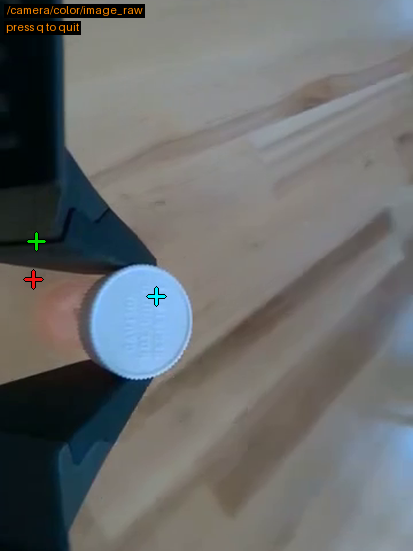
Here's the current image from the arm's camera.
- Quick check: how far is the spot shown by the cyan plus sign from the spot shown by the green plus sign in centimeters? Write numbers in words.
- Three centimetres.
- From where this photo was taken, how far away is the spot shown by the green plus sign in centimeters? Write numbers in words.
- Six centimetres.
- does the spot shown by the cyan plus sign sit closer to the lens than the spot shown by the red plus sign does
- Yes.
